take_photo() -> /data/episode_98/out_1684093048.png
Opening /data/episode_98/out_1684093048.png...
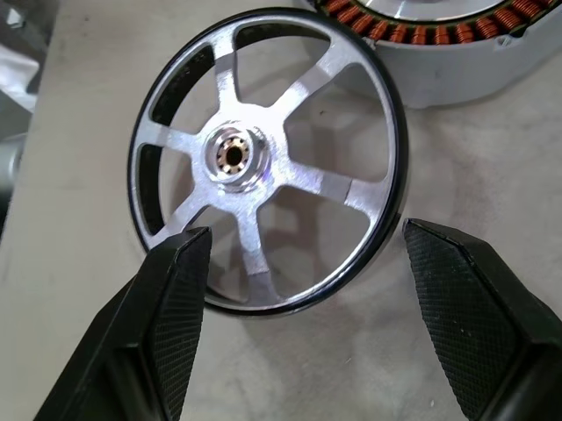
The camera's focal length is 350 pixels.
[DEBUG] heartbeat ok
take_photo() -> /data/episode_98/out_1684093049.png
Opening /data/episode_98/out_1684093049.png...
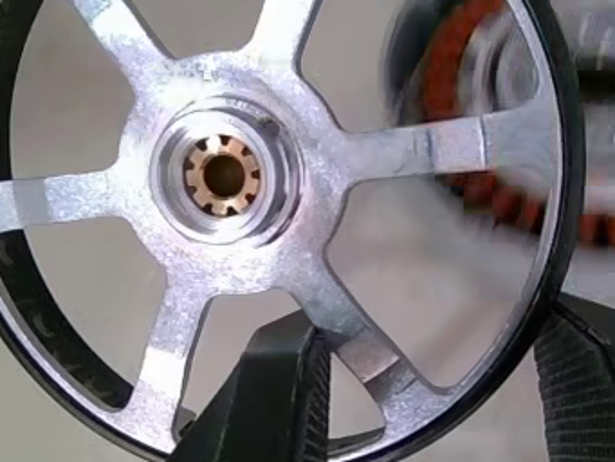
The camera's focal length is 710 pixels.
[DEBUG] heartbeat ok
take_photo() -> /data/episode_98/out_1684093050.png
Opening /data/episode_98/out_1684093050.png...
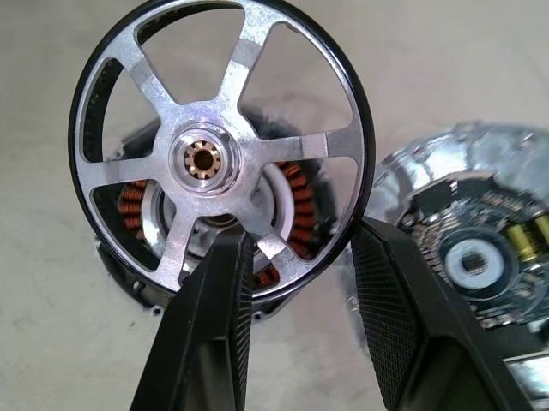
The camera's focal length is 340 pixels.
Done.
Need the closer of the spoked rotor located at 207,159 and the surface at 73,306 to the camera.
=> The spoked rotor located at 207,159.
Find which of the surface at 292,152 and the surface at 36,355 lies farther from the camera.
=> The surface at 36,355.
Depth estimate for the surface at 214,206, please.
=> 9.1 cm.
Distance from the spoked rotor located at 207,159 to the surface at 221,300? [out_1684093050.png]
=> 4.0 cm.
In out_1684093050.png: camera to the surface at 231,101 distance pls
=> 8.5 cm.
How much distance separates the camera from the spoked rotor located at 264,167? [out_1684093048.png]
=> 10.0 cm.
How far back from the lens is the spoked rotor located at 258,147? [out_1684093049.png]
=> 9.2 cm.
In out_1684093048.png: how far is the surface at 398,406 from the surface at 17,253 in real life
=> 16.1 cm.
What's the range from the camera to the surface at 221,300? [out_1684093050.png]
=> 6.5 cm.
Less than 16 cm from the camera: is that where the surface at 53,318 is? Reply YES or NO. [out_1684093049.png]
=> YES.
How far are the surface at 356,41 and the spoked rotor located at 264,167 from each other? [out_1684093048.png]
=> 4.2 cm.
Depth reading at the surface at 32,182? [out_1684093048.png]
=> 16.0 cm.
